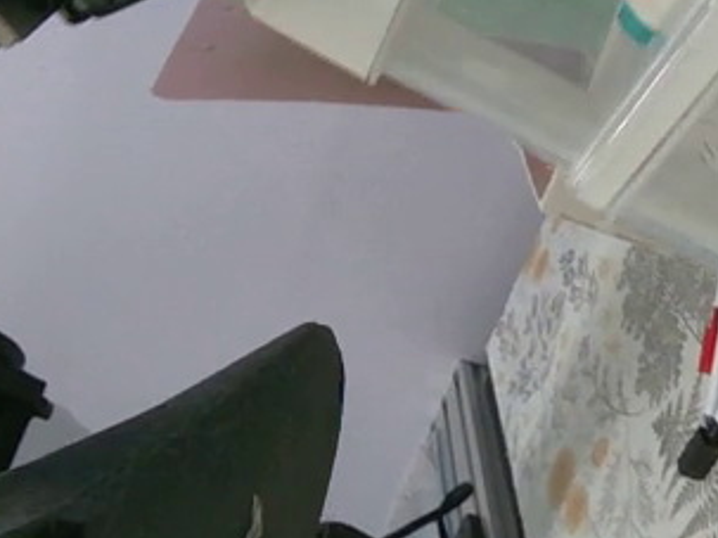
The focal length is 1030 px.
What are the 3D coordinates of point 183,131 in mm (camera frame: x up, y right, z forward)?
(113, -136, 883)

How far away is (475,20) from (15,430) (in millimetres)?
391

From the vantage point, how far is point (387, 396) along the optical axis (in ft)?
3.267

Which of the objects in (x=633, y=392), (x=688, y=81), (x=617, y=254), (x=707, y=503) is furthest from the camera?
(x=617, y=254)

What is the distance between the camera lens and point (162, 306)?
0.950 meters

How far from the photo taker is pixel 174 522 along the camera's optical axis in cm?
9.9

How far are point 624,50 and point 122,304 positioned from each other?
30.39 inches

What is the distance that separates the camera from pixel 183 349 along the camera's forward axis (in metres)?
0.969

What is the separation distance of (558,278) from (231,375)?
2.208ft

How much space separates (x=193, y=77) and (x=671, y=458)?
0.337 m

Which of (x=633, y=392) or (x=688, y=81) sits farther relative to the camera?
(x=633, y=392)

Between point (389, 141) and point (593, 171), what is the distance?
0.659m

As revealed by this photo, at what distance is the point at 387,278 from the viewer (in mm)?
941

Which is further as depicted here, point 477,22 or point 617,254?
point 617,254

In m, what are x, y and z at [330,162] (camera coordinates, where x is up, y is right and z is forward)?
(0.091, -0.020, 0.895)

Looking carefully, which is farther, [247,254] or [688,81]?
[247,254]

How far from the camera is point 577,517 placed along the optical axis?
24.03 inches

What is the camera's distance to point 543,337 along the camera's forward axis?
76.9 centimetres

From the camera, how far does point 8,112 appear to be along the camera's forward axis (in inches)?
34.49

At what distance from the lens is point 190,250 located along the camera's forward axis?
929mm

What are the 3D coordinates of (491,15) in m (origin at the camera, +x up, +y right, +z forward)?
(0.057, 0.030, 0.227)

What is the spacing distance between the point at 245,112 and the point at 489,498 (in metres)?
0.368

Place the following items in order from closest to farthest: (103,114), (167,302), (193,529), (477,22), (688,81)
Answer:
(193,529) < (688,81) < (477,22) < (103,114) < (167,302)
